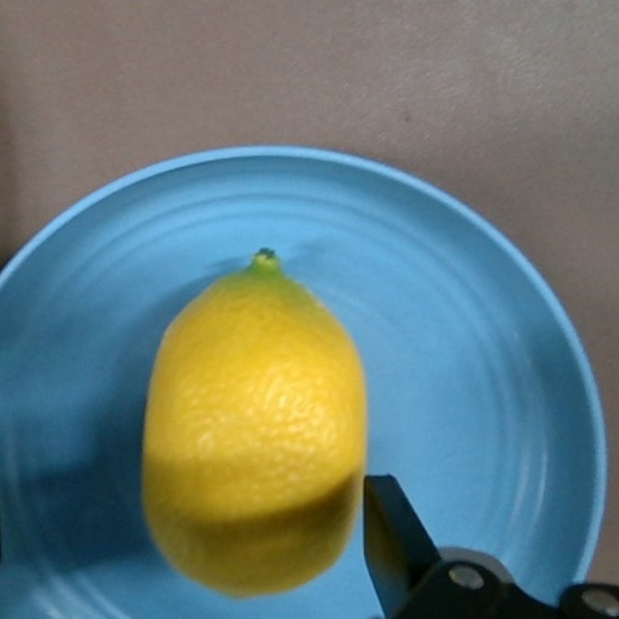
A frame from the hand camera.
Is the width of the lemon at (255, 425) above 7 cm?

No.

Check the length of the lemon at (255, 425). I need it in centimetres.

9 cm.

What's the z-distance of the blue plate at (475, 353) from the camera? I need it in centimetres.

19 cm.

